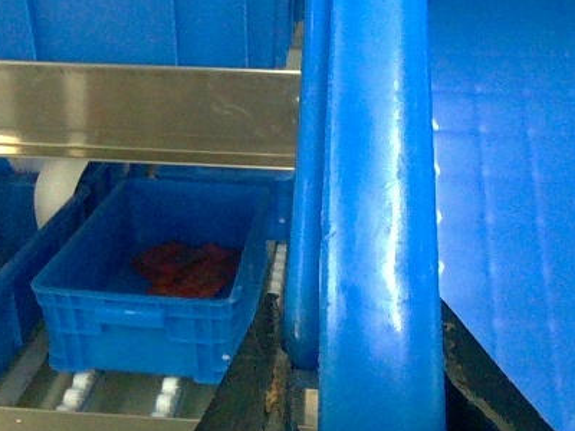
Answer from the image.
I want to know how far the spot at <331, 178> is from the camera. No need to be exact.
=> about 8 cm
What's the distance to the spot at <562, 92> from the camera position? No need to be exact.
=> about 26 cm
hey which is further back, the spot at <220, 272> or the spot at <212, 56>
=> the spot at <220, 272>
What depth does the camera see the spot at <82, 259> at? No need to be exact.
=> about 102 cm
